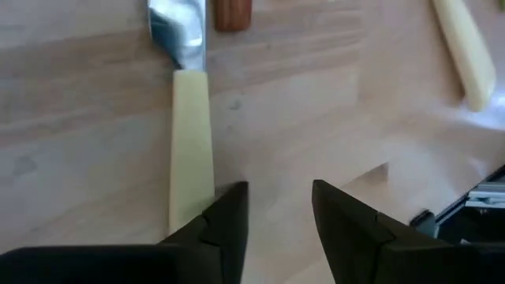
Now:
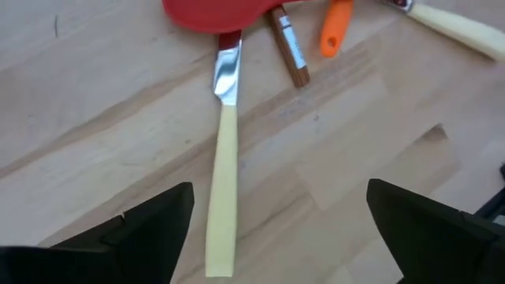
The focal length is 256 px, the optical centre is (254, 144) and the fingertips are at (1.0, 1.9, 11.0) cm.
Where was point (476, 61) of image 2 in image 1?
[450, 90]
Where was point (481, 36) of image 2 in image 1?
[478, 68]
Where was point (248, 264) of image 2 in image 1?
out of view
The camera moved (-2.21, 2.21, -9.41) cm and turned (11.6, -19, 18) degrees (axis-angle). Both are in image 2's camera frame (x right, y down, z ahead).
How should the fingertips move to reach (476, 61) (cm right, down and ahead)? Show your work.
Same point in image 1: (450, 90)
Lens distortion: small
Corrected for the turn = (450, 90) rotated by (-11.6, 19, -18) degrees = (585, 40)
Parallax in x = 585 − 476 = 109 px
Pixels from centre = 585 − 254 = 331 px
Depth = (focal length × move right − pixels from centre × move ahead) ÷ parallax = (256 × (-2.21) − 331 × (-9.41)) ÷ 109 = (-565.76 − (-3114.71)) ÷ 109 = 2548.95 ÷ 109 = 23.4 cm
Right of the camera ≈ 20.6 cm
Down from the camera ≈ -7.7 cm
From the fingertips = (right, down, depth) − fingertips = (20.6, -7.7, 23.4) − (1.0, 1.9, 11.0) = (19.6, -9.6, 12.4) cm
Between the fingers? no
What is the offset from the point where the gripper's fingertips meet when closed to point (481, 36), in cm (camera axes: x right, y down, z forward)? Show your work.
Same point in image 1: (478, 68)
Lens distortion: small
Corrected for the turn = (478, 68) rotated by (-11.6, 19, -18) degrees = (615, -2)
Parallax in x = 615 − 481 = 134 px
Pixels from centre = 615 − 254 = 361 px
Depth = (focal length × move right − pixels from centre × move ahead) ÷ parallax = (256 × (-2.21) − 361 × (-9.41)) ÷ 134 = (-565.76 − (-3397.01)) ÷ 134 = 2831.25 ÷ 134 = 21.1 cm
Right of the camera ≈ 18.9 cm
Down from the camera ≈ -9.0 cm
From the fingertips = (right, down, depth) − fingertips = (18.9, -9.0, 21.1) − (1.0, 1.9, 11.0) = (17.9, -10.9, 10.1) cm
Between the fingers? no
